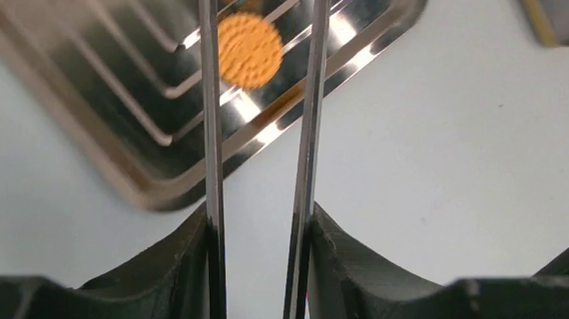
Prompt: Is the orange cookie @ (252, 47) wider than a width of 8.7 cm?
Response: no

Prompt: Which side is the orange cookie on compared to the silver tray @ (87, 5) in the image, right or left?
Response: right

